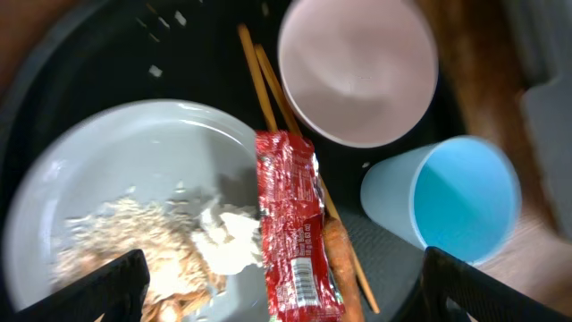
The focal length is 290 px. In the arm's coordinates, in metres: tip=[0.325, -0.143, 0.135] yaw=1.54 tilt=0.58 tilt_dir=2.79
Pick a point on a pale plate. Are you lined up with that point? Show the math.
Pale plate: at (134, 153)
Where the gripper would land: (252, 223)
Offset right in the image ≈ -0.085 m
Offset up in the image ≈ 0.048 m
Image right, in the arm's axes = (cos(yaw), sin(yaw)) = (cos(1.54), sin(1.54)) = (0.031, 1.000)
Image up, in the arm's axes = (-sin(yaw), cos(yaw)) = (-1.000, 0.031)
Move = offset right × image right + offset up × image up = -0.085 × (0.031, 1.000) + 0.048 × (-1.000, 0.031) = (-0.051, -0.084) m
New position = tip + move = (0.325, -0.143) + (-0.051, -0.084) = (0.274, -0.227) m
Distance to move = √((-0.051)² + (-0.084)²) = 0.098 m
Lined up (within 0.02 m)? 0.098 ≥ 0.02, so no
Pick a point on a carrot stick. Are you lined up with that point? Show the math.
Carrot stick: at (345, 267)
Where the gripper would land: (252, 223)
Offset right in the image ≈ 0.072 m
Offset up in the image ≈ -0.035 m
Image right, in the arm's axes = (cos(yaw), sin(yaw)) = (cos(1.54), sin(1.54)) = (0.031, 1.000)
Image up, in the arm's axes = (-sin(yaw), cos(yaw)) = (-1.000, 0.031)
Move = offset right × image right + offset up × image up = 0.072 × (0.031, 1.000) + (-0.035) × (-1.000, 0.031) = (0.037, 0.071) m
New position = tip + move = (0.325, -0.143) + (0.037, 0.071) = (0.362, -0.072) m
Distance to move = √(0.037² + 0.071²) = 0.080 m
Lined up (within 0.02 m)? 0.080 ≥ 0.02, so no
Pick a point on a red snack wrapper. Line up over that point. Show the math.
Red snack wrapper: at (293, 223)
Where the gripper would land: (252, 223)
Offset right in the image ≈ 0.026 m
Offset up in the image ≈ 0.002 m
Image right, in the arm's axes = (cos(yaw), sin(yaw)) = (cos(1.54), sin(1.54)) = (0.031, 1.000)
Image up, in the arm's axes = (-sin(yaw), cos(yaw)) = (-1.000, 0.031)
Move = offset right × image right + offset up × image up = 0.026 × (0.031, 1.000) + 0.002 × (-1.000, 0.031) = (-0.001, 0.026) m
New position = tip + move = (0.325, -0.143) + (-0.001, 0.026) = (0.324, -0.117) m
Distance to move = √((-0.001)² + 0.026²) = 0.026 m
Lined up before moving (within 0.02 m)? 0.026 ≥ 0.02, so no
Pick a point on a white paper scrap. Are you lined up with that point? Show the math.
White paper scrap: at (227, 243)
Where the gripper would land: (252, 223)
Offset right in the image ≈ -0.017 m
Offset up in the image ≈ -0.016 m
Image right, in the arm's axes = (cos(yaw), sin(yaw)) = (cos(1.54), sin(1.54)) = (0.031, 1.000)
Image up, in the arm's axes = (-sin(yaw), cos(yaw)) = (-1.000, 0.031)
Move = offset right × image right + offset up × image up = -0.017 × (0.031, 1.000) + (-0.016) × (-1.000, 0.031) = (0.015, -0.017) m
New position = tip + move = (0.325, -0.143) + (0.015, -0.017) = (0.340, -0.160) m
Distance to move = √(0.015² + (-0.017)²) = 0.023 m
Lined up (within 0.02 m)? 0.023 ≥ 0.02, so no
